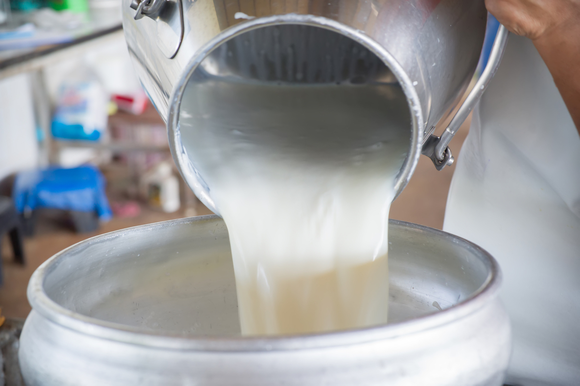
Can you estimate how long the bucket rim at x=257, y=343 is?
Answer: Around 0.350 m.
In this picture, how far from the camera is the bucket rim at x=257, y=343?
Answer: Around 0.662 m.
